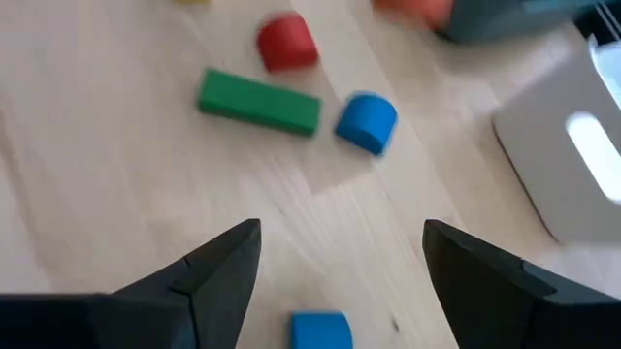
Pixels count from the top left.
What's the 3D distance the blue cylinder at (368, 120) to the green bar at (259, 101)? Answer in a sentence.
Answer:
They're about 2.7 inches apart.
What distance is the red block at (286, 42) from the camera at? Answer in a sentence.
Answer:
The red block at (286, 42) sits about 7.9 inches away.
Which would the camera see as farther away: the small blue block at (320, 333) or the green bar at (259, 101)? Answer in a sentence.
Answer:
The green bar sits farther back.
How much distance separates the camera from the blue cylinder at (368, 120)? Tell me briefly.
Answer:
Approximately 7.9 inches.
